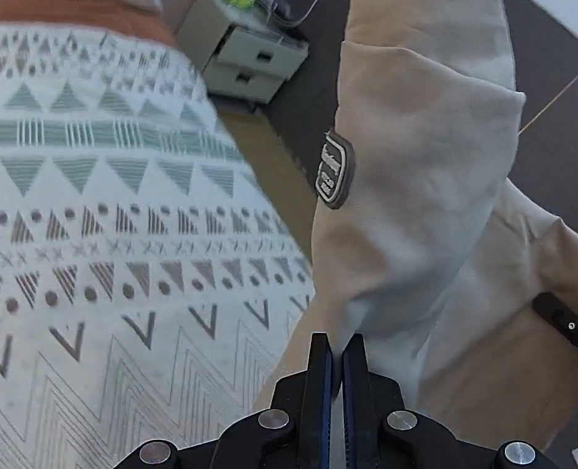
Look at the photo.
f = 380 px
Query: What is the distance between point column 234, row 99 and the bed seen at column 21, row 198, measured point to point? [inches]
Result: ~57.6 inches
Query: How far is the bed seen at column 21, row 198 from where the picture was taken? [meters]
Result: ~0.385 meters
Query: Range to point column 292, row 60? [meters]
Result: ~1.506 meters
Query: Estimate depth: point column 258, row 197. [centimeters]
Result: ~65.2 centimeters
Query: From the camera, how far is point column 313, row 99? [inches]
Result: ~62.6 inches
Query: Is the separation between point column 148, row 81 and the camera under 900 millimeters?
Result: Yes
